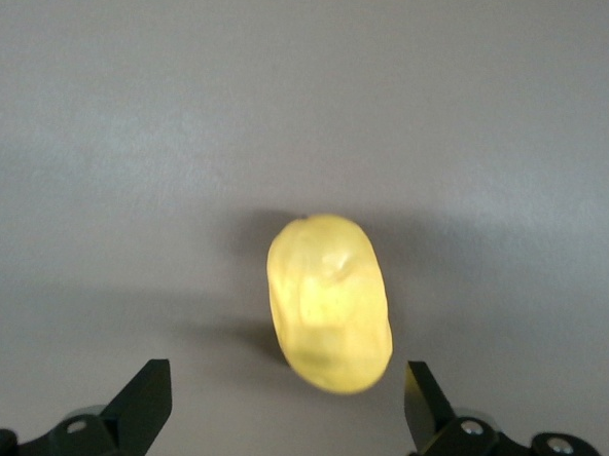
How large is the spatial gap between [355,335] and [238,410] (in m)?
0.101

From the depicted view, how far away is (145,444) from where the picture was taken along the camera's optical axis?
0.423 feet

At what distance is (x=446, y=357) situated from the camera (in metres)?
0.230

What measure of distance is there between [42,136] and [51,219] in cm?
4.4

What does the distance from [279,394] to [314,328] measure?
80 mm

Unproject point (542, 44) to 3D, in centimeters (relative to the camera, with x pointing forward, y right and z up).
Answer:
(22.1, 13.4, 10.3)

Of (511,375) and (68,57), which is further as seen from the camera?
(511,375)

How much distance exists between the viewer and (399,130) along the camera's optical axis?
0.724 ft

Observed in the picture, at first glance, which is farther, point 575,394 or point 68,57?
point 575,394

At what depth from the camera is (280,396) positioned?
227mm

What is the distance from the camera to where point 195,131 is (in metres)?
0.216

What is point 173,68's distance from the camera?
214 millimetres

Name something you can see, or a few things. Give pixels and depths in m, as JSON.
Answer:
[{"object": "potato", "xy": [328, 301], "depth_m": 0.169}]

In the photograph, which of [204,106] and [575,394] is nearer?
[204,106]

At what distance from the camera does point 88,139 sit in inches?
8.42

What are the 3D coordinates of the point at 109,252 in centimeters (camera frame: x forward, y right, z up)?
(21.8, -10.6, -1.3)

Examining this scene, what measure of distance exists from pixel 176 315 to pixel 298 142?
11.7 cm

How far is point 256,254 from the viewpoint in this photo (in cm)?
22.1
